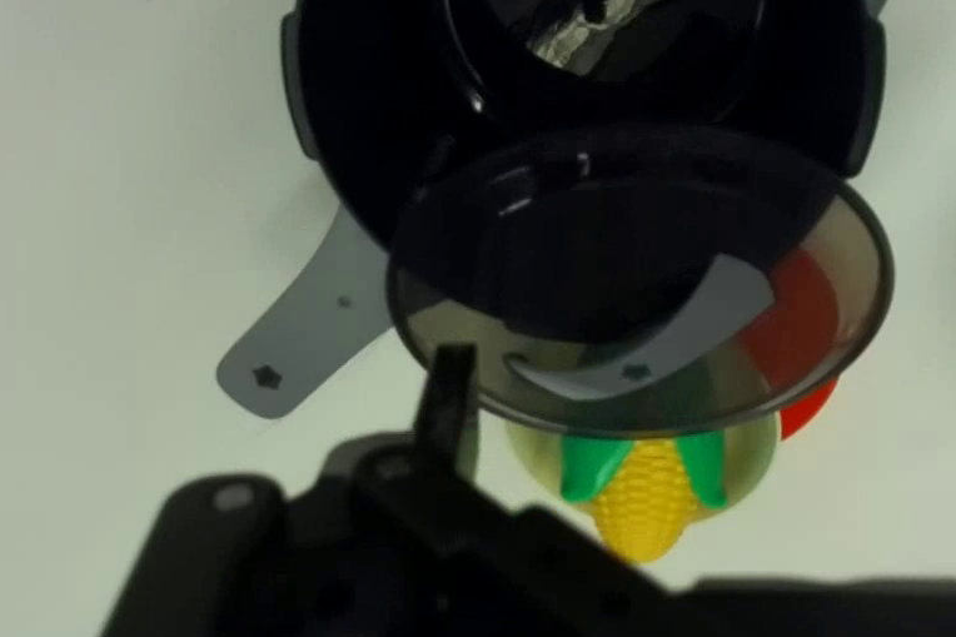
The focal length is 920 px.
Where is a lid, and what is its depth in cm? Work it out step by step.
Pixel: (628, 252)
Edge pixels: (389, 280), (891, 280)
Size in the image = 891 - 389 = 502 px
Physical size ≈ 10.6 cm
Depth = focal length * physical size / size in the image = 920 * 10.6 / 502 = 19.4 cm
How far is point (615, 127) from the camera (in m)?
0.171
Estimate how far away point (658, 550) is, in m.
0.270
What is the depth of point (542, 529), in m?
0.096
